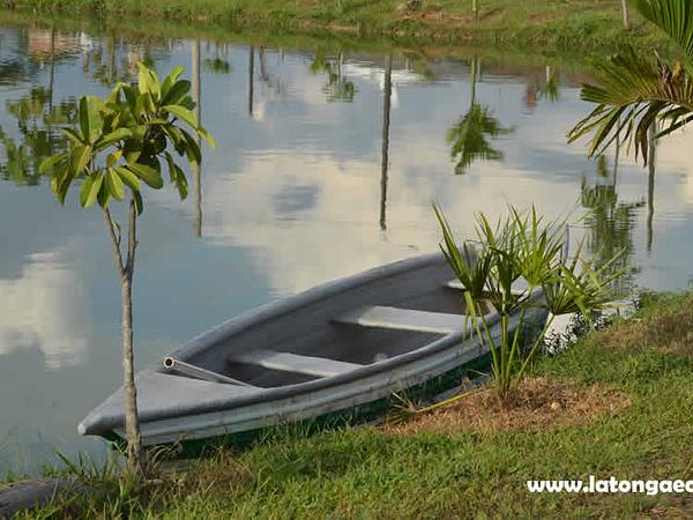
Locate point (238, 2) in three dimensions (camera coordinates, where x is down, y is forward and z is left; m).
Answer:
(-9.99, 53.82, 4.20)

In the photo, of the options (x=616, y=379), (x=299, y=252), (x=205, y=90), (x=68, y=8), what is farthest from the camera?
(x=68, y=8)

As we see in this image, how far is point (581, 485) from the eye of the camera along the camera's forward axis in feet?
25.6

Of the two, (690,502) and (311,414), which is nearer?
(690,502)

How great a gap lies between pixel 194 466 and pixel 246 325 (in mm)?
2311

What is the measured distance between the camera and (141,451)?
8653mm

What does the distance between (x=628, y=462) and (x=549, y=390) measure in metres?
1.93

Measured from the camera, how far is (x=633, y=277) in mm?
16394

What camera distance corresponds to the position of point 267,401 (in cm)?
950

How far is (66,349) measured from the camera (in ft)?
41.8

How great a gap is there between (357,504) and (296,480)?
0.65 metres

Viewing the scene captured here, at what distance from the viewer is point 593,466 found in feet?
26.9

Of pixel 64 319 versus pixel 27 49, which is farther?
pixel 27 49

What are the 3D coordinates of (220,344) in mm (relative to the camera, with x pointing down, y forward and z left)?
(662, 10785, 986)

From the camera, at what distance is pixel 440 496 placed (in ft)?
25.0

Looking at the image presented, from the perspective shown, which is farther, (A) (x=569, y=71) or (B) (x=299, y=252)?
(A) (x=569, y=71)

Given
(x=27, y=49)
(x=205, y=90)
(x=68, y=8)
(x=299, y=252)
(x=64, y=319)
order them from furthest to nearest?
1. (x=68, y=8)
2. (x=27, y=49)
3. (x=205, y=90)
4. (x=299, y=252)
5. (x=64, y=319)

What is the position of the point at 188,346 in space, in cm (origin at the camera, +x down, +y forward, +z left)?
(65, 1043, 119)

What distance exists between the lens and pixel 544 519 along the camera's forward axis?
23.7 feet

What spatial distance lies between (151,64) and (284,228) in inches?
801

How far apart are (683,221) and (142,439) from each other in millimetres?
13275

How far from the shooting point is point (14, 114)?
29594mm

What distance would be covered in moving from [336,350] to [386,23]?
40128mm
